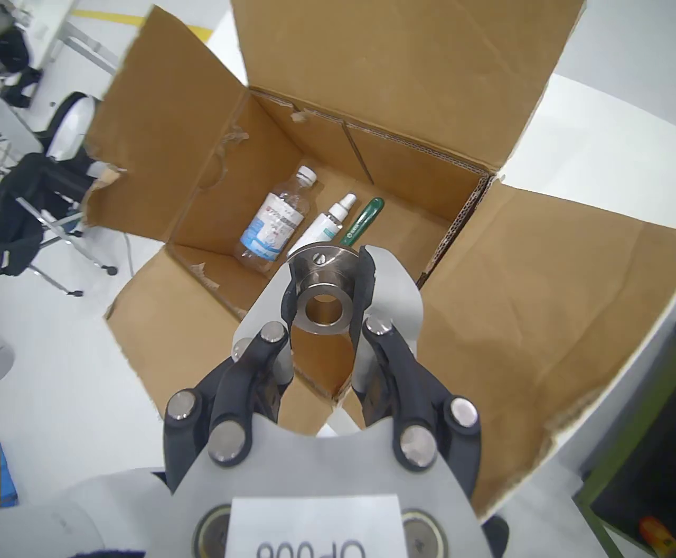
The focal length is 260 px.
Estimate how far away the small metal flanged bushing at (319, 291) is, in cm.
13.6
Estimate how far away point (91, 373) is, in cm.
160.4
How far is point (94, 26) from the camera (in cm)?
221.2
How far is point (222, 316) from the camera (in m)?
0.275
